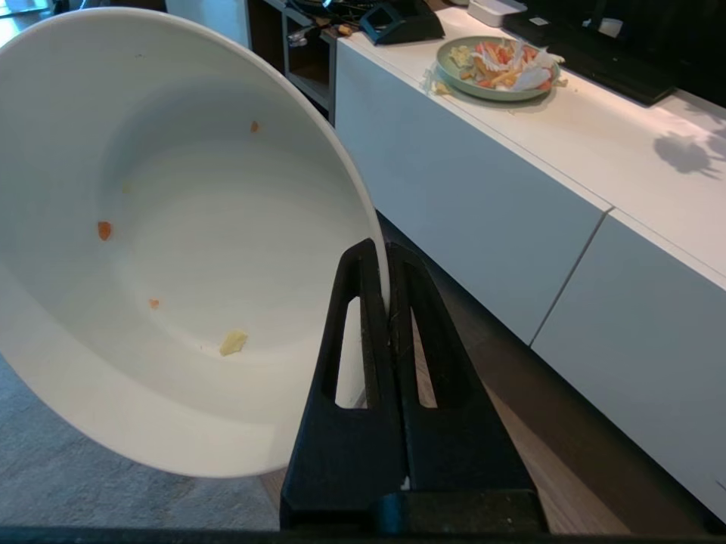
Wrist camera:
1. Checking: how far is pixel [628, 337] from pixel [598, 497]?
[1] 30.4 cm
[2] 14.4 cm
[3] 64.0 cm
[1]
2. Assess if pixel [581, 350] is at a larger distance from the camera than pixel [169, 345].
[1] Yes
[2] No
[1]
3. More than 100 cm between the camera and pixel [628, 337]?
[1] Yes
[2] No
[2]
